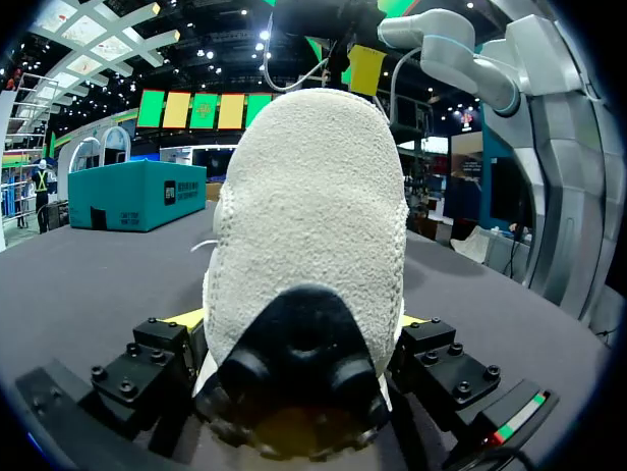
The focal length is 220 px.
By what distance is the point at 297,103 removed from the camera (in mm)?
68

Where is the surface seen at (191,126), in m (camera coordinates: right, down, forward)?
(-2.973, -2.688, 4.213)

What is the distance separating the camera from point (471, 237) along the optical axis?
173.2 centimetres

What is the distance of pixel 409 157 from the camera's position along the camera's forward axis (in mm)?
2485

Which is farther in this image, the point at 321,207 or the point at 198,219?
the point at 198,219

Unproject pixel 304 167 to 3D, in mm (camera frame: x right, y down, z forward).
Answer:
(-3, -21, 64)

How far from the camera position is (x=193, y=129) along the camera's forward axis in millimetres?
4281

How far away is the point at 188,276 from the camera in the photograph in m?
0.20

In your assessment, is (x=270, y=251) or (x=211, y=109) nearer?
(x=270, y=251)

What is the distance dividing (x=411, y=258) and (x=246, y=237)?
0.31 metres

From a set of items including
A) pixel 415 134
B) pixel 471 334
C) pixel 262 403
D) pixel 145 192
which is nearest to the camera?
pixel 262 403

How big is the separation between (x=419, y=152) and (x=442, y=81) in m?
2.52

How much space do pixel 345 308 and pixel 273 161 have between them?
0.05m

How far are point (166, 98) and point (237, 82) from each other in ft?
6.57

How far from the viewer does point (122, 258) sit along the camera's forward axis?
201mm

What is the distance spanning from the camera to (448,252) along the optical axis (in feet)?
1.18

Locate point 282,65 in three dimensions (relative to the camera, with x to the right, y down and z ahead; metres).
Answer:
(-0.739, -4.367, 4.246)

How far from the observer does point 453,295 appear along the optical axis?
194 mm

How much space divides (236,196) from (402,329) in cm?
8.1

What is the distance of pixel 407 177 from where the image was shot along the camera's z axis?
8.670 ft

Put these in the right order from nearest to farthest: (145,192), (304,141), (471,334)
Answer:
(304,141)
(471,334)
(145,192)
